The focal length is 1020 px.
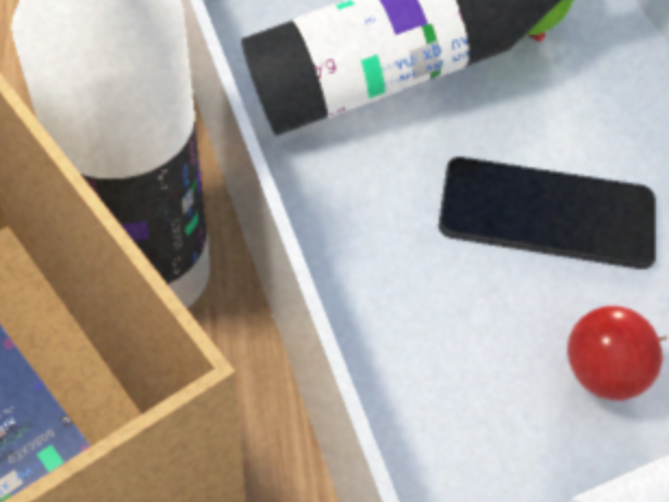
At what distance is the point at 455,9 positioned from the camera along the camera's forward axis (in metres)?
0.723

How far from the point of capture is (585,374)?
63.8 centimetres

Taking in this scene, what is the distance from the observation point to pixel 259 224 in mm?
653

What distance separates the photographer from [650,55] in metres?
0.851
